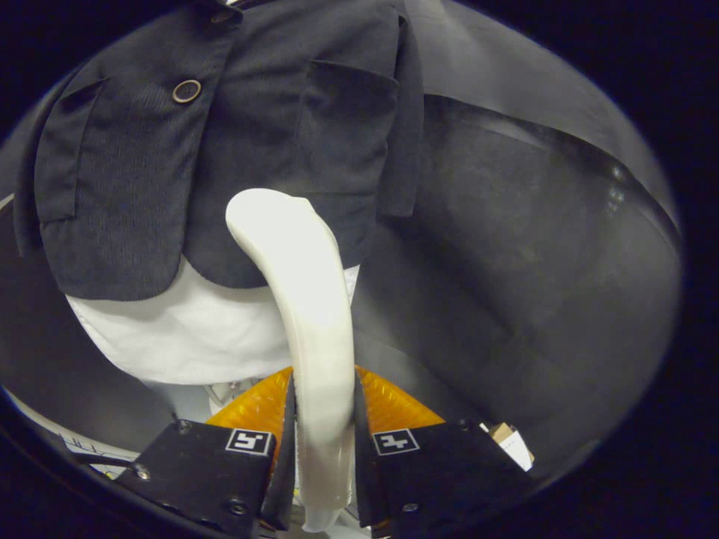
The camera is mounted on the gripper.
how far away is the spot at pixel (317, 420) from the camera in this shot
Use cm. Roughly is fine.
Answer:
9 centimeters
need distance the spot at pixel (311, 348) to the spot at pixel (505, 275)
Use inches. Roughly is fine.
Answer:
12 inches
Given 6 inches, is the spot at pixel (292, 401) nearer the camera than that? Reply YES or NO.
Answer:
YES
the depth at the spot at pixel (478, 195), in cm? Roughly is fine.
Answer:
29 centimeters
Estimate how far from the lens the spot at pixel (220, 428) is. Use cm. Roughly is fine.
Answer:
6 centimeters
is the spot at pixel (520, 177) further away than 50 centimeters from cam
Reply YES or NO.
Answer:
NO
